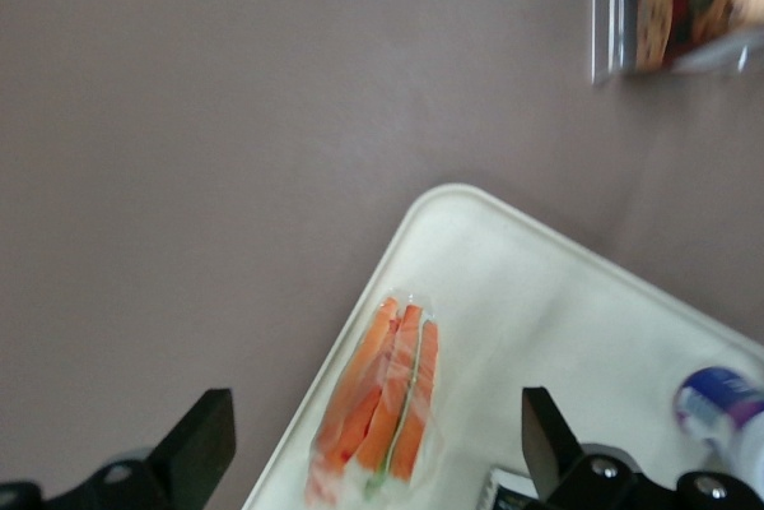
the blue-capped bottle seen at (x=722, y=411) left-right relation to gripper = Right.
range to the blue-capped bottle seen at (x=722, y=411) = 27.4 cm.
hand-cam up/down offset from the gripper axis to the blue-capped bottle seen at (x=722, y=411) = Down: 6.7 cm.
